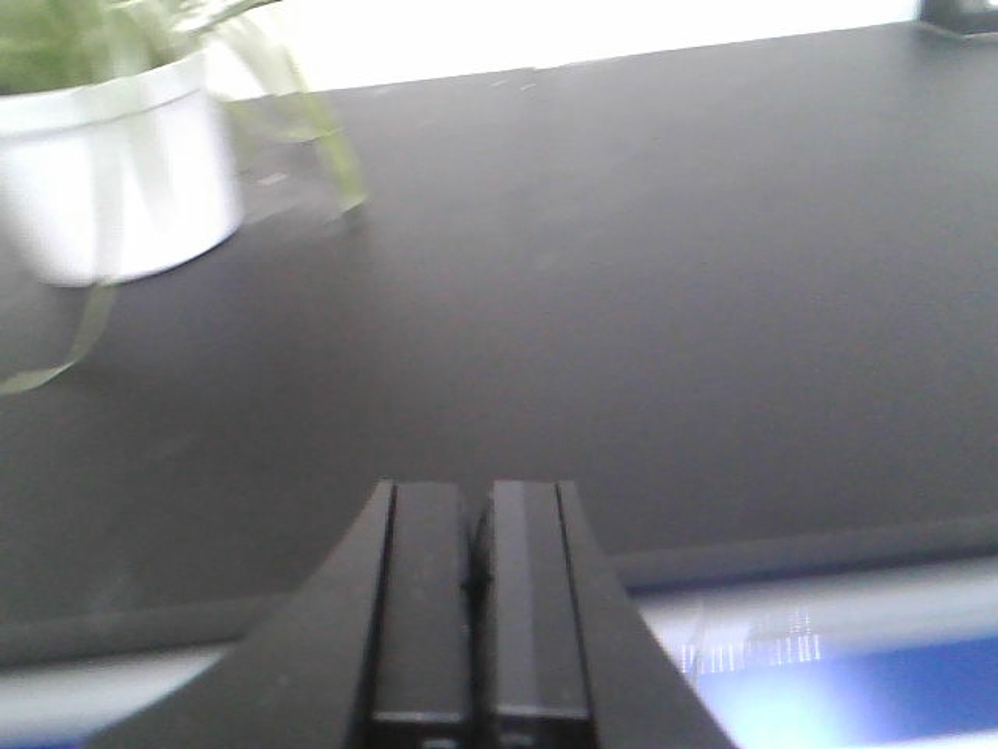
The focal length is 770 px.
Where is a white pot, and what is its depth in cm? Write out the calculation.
Position in the image: (119, 188)
Edges: (92, 86), (135, 276)
Size in the image = √((135 − 92)² + (276 − 86)²) = 195 px
Actual size ≈ 11.9 cm
Distance from the camera = focal length × actual size ÷ size in the image = 770 × 11.9 ÷ 195 = 47.0 cm
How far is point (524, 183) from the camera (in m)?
0.592
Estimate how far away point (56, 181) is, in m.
0.464
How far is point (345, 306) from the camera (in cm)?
46.0
